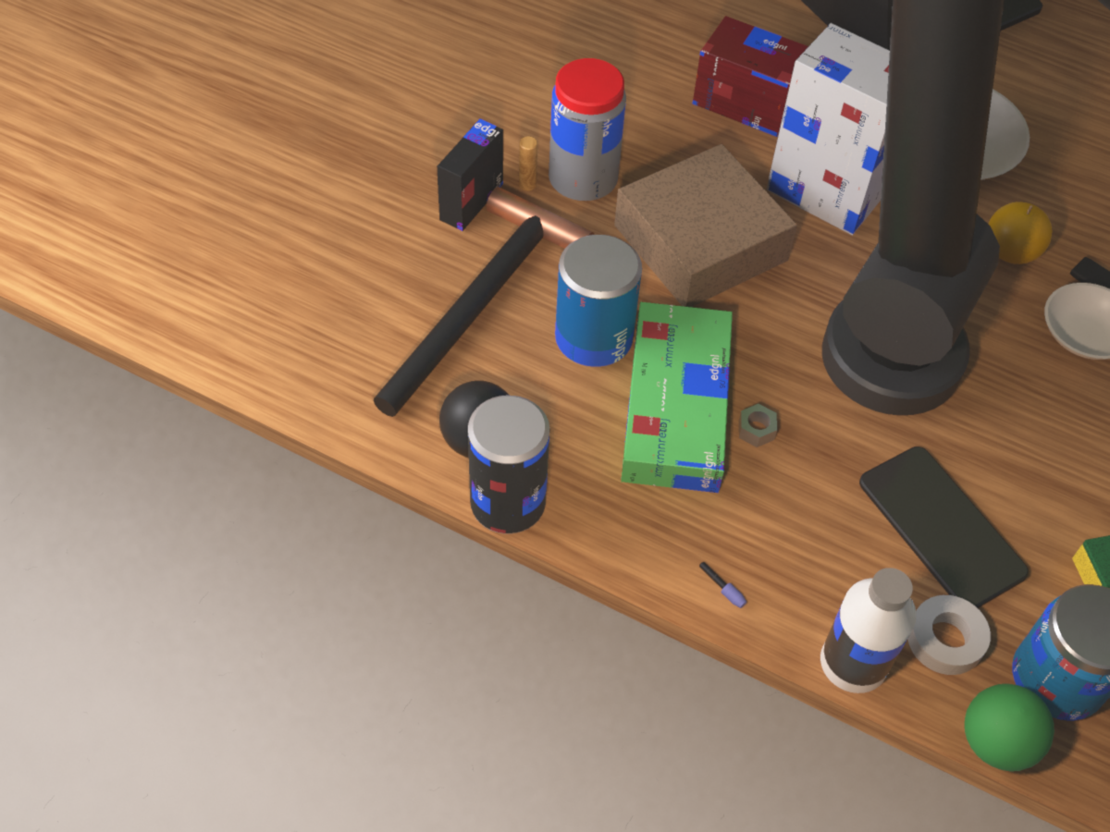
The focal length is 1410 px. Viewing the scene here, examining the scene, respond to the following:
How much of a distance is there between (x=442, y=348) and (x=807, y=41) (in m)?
0.600

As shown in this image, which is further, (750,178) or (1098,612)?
(750,178)

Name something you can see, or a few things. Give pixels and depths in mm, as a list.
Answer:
- box (746, 74): 1455 mm
- can (597, 299): 1234 mm

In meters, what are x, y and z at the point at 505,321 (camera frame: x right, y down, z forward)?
(-0.047, -0.091, 1.349)

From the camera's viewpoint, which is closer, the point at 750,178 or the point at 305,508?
the point at 750,178

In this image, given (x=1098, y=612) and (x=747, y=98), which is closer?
(x=1098, y=612)

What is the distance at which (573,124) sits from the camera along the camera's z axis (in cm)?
134.8

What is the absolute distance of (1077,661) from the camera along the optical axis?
106.5 cm

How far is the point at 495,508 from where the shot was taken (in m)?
1.181

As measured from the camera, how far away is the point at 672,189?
4.524 ft

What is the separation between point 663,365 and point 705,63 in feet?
1.245

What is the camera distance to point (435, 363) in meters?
1.299

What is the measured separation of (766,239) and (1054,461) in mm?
335

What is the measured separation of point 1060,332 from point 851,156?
263 mm

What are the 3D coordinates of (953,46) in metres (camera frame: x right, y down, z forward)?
(0.284, -0.264, 1.007)

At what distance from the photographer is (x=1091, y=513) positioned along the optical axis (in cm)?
125.0

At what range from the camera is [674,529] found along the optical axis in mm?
1226

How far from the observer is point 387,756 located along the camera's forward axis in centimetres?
175.8
